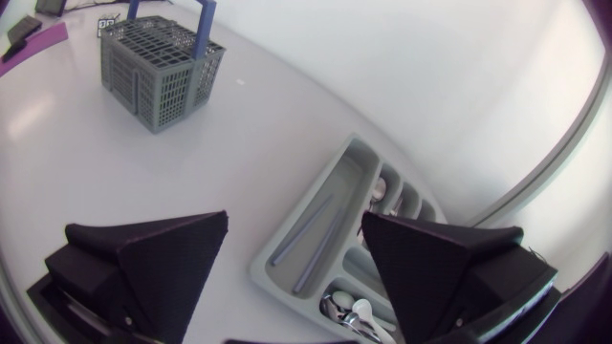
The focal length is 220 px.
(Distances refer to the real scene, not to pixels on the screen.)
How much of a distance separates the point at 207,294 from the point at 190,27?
0.789 metres

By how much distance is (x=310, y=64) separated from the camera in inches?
26.94

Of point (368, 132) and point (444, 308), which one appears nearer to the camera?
point (444, 308)

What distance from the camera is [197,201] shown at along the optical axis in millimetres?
266

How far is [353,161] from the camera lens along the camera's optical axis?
47.9cm

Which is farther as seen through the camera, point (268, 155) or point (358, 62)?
point (358, 62)

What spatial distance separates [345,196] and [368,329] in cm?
24.7

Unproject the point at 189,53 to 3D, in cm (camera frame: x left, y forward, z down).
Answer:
(15.8, 26.4, -15.9)

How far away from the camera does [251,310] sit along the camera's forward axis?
208 millimetres

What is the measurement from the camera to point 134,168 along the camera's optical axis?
0.242 metres

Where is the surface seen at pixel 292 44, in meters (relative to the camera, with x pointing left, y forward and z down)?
(0.017, 0.668, -0.398)

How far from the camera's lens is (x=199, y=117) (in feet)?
1.183

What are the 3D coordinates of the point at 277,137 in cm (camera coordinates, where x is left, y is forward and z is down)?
(3.8, 42.3, -4.7)

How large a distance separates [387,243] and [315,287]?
20.0 centimetres

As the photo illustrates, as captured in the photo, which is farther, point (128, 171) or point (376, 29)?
point (376, 29)

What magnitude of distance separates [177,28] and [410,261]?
1.517 ft

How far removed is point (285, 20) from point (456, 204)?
95.3 centimetres

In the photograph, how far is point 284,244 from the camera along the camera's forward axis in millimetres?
283

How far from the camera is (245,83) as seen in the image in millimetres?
499

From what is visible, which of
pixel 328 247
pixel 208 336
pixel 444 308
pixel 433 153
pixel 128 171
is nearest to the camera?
pixel 444 308

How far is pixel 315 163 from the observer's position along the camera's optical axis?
424 millimetres

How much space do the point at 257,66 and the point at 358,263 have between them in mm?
560

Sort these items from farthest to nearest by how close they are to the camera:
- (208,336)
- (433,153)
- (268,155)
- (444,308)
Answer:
(433,153) → (268,155) → (208,336) → (444,308)
